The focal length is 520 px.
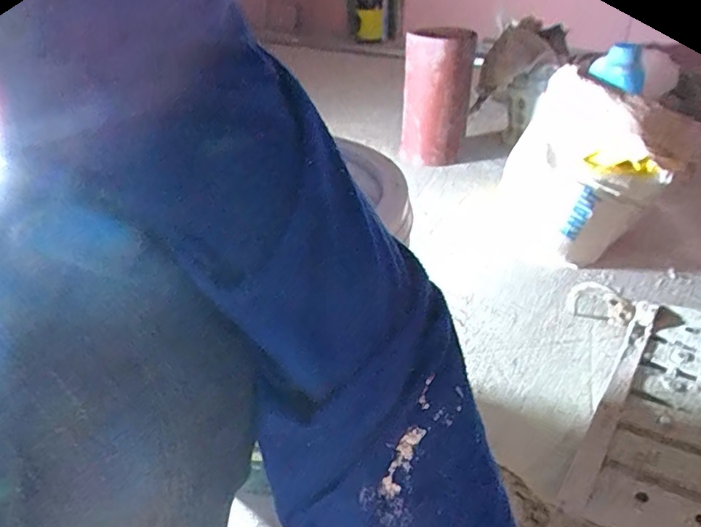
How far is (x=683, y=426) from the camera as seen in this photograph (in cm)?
58.8

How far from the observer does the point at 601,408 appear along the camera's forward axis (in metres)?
0.61

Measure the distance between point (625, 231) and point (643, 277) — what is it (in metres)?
0.14

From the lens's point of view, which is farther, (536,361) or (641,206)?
(641,206)

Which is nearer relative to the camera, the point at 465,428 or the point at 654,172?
the point at 465,428

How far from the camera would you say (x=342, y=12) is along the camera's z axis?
251.7 cm

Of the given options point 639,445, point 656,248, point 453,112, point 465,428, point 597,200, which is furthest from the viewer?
point 453,112

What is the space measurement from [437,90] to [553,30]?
11.35 inches

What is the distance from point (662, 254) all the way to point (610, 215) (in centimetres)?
25.6

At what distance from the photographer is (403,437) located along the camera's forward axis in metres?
0.20

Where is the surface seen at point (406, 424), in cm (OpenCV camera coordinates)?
(2.1, 6.1, 19.9)

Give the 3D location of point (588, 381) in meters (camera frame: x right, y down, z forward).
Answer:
(0.335, 0.166, 0.733)

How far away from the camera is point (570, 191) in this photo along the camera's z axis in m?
0.96

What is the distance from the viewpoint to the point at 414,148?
4.443 feet

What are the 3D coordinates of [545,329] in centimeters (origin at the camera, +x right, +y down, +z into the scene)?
(31.2, 10.5, 83.3)

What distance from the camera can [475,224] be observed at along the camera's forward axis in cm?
128.1

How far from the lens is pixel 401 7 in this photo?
7.024ft

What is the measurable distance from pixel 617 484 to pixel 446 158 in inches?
38.63

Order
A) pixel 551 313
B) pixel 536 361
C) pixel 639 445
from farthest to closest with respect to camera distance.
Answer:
pixel 551 313 > pixel 536 361 > pixel 639 445

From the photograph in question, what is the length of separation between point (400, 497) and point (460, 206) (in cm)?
116.7

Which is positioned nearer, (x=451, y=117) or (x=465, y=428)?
(x=465, y=428)

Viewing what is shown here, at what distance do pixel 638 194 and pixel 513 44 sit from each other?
45.6 cm

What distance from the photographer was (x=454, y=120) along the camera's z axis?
1277mm
